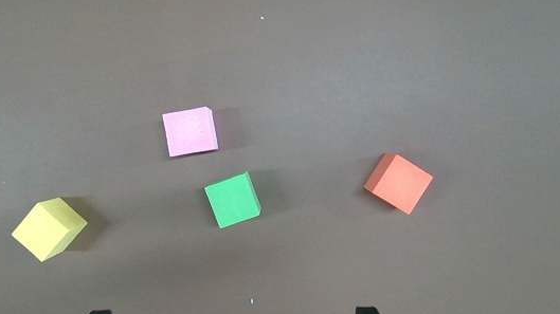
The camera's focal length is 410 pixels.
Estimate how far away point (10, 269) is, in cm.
64.8
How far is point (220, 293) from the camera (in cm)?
63.6
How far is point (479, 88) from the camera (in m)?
0.599
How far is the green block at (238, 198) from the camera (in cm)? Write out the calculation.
Real size ≈ 6.5 cm
Opposite edges: (211, 208), (255, 192)
Apparent size = √((255 − 211)² + (208 − 192)²) = 47 px
Depth = focal length × real size / apparent size = 410 × 6.5 / 47 = 56.7 cm
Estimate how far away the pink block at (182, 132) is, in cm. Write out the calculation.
Real size ≈ 6.6 cm
Opposite edges: (166, 135), (213, 127)
Apparent size = √((213 − 166)² + (135 − 127)²) = 48 px
Depth = focal length × real size / apparent size = 410 × 6.6 / 48 = 56.4 cm
